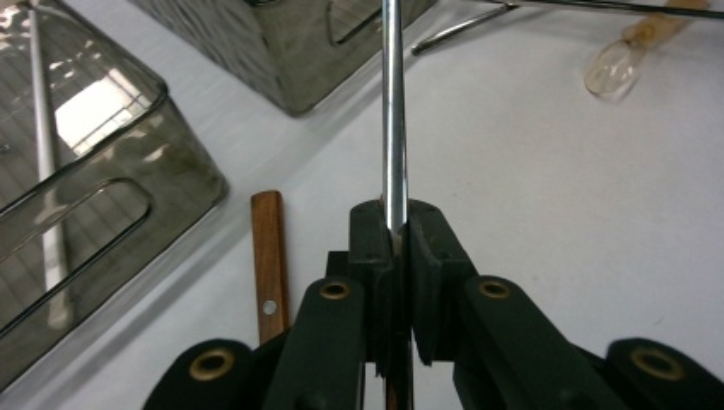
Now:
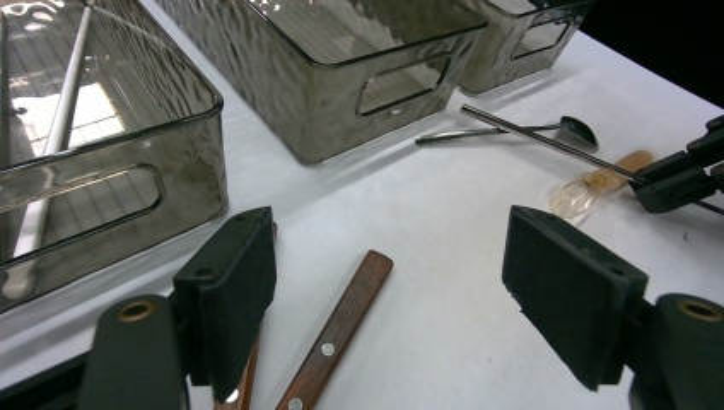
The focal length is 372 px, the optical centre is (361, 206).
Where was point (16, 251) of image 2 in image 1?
[47, 286]
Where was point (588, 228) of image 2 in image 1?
[636, 96]
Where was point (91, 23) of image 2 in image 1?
[40, 27]
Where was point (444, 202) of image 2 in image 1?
[457, 114]
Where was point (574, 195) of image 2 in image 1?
[614, 61]
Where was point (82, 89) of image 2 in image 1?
[57, 104]
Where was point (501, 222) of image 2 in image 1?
[527, 120]
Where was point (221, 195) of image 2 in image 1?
[215, 177]
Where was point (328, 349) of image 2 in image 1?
hidden
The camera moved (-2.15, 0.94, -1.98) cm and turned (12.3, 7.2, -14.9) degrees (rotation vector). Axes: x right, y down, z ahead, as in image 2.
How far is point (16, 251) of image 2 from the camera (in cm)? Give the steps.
Same point in image 1: (47, 286)
Lens distortion: small
Without the rotation = (47, 286) rotated by (-12.3, -7.2, 14.9) degrees = (-87, 282)
Shift in x = -87 - 16 = -103 px
Pixels from centre = -87 - 361 = -448 px
Depth = (focal length · move right - pixels from centre · move ahead) / shift = (372 · (-2.15) - (-448) · (-1.98)) / (-103) = (-799.8 - 887.04) / (-103) = -1686.84 / (-103) = 16.4 cm
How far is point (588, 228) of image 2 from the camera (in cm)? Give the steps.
Same point in image 1: (636, 96)
Lens distortion: small
Without the rotation = (636, 96) rotated by (-12.3, -7.2, 14.9) degrees = (573, 244)
Shift in y = 244 - 228 = 16 px
Pixels from centre = 244 - 206 = 38 px
Depth = (focal length · move down - pixels from centre · move ahead) / shift = (372 · 0.94 - 38 · (-1.98)) / 16 = (349.68 - (-75.24)) / 16 = 424.92 / 16 = 26.6 cm
